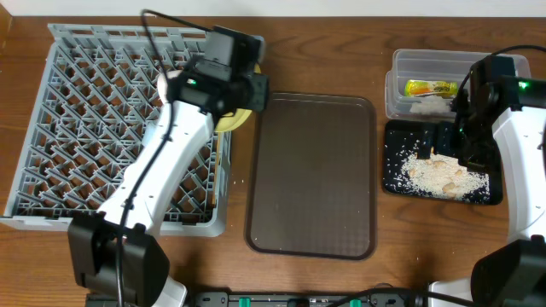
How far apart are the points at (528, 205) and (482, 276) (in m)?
0.103
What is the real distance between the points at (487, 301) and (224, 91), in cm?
41.9
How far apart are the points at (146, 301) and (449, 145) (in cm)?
53.7
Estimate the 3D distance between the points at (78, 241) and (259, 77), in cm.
39.1
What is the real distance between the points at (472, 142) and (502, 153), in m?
0.115
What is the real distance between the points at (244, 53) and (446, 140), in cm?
37.8
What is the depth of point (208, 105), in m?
0.509
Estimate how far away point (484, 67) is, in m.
0.610
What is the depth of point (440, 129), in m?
0.685
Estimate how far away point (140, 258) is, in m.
0.405
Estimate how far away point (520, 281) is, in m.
0.415
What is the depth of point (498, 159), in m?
0.688
